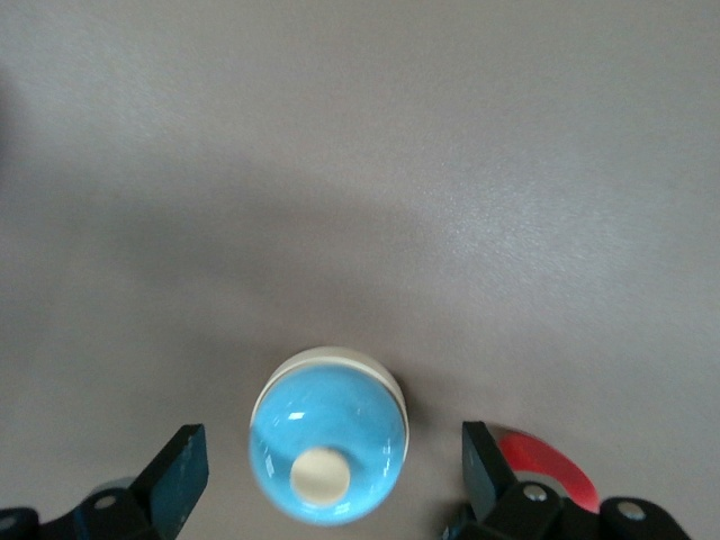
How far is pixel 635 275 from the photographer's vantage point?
17.5 cm

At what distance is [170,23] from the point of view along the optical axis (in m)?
0.169

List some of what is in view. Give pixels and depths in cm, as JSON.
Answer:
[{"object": "bell", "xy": [327, 432], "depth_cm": 14.6}]

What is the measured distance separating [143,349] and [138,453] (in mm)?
48

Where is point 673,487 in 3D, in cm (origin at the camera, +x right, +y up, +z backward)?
(13.3, -9.3, -18.5)

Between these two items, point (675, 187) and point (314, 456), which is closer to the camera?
point (314, 456)

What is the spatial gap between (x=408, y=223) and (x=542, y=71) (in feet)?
0.256

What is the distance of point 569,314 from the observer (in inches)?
7.00

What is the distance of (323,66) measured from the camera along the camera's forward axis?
6.66 inches

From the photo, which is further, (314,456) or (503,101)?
(503,101)

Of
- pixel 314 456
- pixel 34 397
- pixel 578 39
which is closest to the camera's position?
pixel 314 456

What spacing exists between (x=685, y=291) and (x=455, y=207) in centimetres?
10.1

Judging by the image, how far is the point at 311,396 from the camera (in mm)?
153

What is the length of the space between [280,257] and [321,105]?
0.062 metres

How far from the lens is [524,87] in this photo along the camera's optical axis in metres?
0.169

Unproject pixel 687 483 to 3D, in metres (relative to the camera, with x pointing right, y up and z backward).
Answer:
(0.139, -0.090, -0.185)

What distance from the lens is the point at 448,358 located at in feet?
0.594

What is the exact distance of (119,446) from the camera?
189mm
